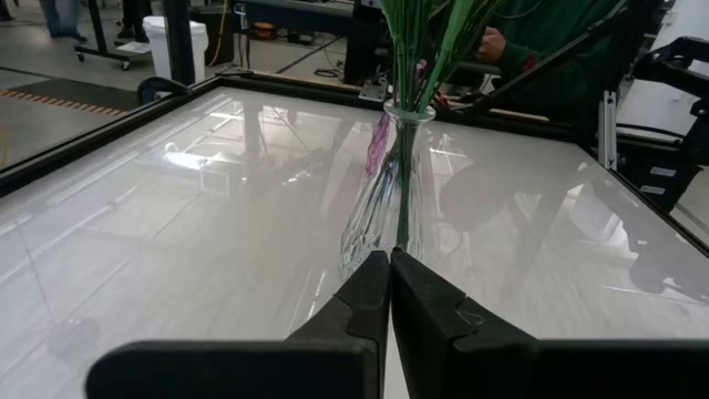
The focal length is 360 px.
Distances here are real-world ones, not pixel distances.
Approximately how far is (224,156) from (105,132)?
15.5cm

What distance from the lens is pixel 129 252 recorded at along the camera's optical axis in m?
0.311

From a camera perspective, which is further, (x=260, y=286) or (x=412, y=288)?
(x=260, y=286)

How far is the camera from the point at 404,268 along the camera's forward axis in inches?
3.55

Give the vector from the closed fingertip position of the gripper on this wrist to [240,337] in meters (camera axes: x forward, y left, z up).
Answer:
(0.146, 0.093, -0.076)

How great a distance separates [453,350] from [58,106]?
389.8 centimetres

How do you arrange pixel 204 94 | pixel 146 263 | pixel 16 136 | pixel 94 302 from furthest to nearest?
pixel 16 136 → pixel 204 94 → pixel 146 263 → pixel 94 302

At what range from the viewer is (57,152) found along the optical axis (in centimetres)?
40.5

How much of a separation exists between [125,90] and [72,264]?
3.903 metres

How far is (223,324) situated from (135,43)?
4.422 m

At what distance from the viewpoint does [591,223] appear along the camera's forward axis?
46.4 centimetres

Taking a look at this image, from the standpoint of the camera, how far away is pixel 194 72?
2.616m

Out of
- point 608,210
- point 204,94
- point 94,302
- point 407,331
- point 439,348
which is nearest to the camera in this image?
point 439,348

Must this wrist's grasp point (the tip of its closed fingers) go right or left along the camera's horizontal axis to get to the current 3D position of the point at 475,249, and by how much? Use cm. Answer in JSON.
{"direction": "right", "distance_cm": 11.7}

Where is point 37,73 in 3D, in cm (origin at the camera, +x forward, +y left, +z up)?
(349.4, 315.1, 128.0)

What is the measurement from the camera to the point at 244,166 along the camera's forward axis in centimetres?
46.7

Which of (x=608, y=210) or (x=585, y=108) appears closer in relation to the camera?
(x=608, y=210)

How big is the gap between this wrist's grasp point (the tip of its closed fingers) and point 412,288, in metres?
0.031

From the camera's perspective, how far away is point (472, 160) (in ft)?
1.939

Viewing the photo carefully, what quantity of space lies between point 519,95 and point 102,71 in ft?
14.583

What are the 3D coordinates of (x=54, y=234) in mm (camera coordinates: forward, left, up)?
(317, 270, -27)

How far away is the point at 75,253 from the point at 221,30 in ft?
11.978

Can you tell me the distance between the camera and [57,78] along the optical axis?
11.397ft

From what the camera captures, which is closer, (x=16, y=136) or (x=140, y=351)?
(x=140, y=351)

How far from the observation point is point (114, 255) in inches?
12.00

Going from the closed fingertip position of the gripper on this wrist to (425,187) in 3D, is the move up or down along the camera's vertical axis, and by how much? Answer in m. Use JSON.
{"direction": "up", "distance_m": 0.041}

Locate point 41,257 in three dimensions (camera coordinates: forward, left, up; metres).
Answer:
(0.291, 0.259, -0.044)
